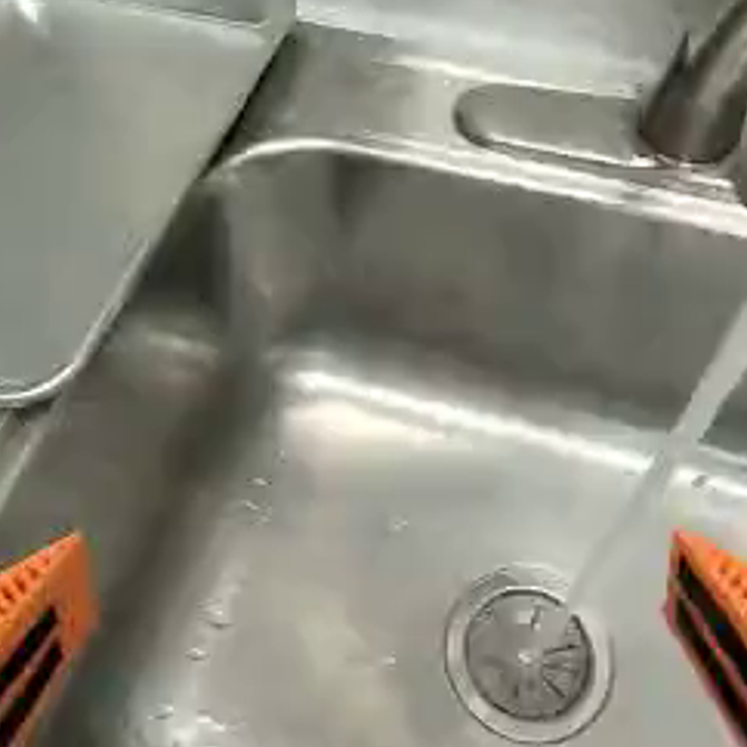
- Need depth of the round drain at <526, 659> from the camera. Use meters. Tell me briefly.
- The round drain at <526, 659> sits 0.496 meters from the camera.
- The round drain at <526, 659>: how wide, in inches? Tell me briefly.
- From the image, the width of the round drain at <526, 659> is estimated at 4.0 inches.
